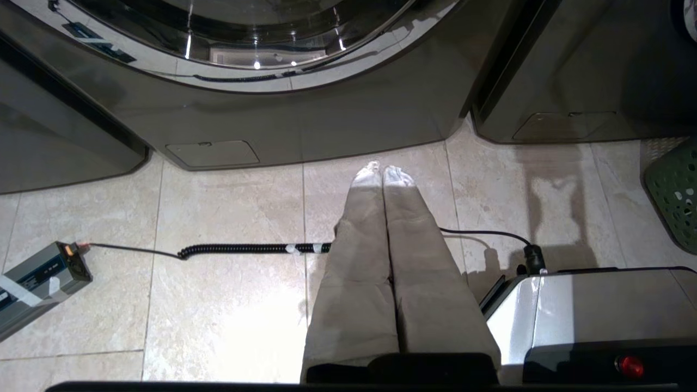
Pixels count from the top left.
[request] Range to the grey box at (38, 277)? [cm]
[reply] 74.0 cm.
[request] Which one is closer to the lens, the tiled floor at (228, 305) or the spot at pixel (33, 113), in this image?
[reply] The spot at pixel (33, 113).
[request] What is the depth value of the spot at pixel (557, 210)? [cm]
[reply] 78.2 cm.
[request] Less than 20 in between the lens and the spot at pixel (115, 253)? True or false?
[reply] False.
